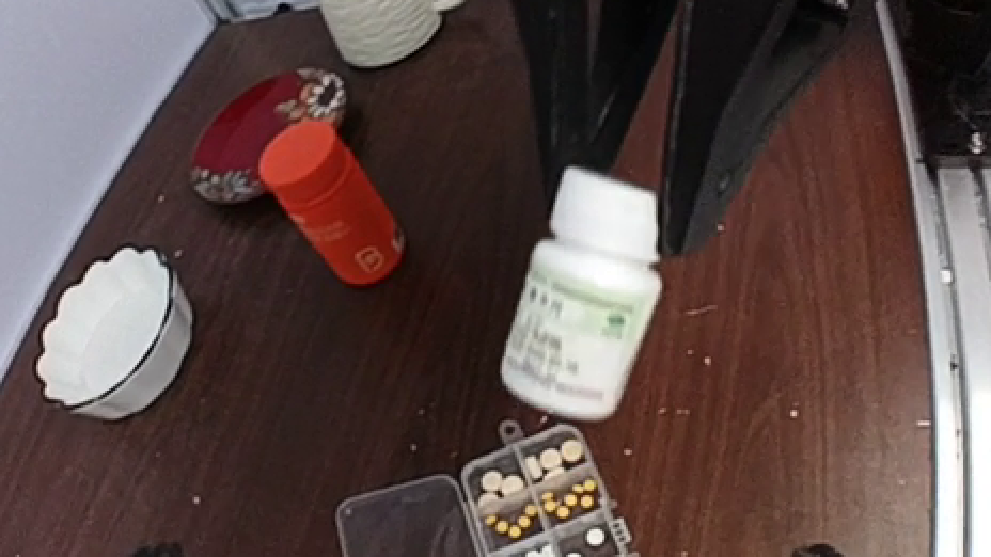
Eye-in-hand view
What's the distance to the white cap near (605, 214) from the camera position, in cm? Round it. The white cap near (605, 214) sits about 14 centimeters away.
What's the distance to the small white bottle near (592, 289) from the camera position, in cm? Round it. The small white bottle near (592, 289) sits about 14 centimeters away.
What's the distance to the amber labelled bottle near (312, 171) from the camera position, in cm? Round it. The amber labelled bottle near (312, 171) sits about 40 centimeters away.
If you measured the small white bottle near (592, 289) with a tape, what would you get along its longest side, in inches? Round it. close to 2 inches
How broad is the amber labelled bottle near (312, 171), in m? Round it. Roughly 0.05 meters.
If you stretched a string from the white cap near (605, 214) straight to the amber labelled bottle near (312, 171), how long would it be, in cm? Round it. Roughly 28 centimeters.
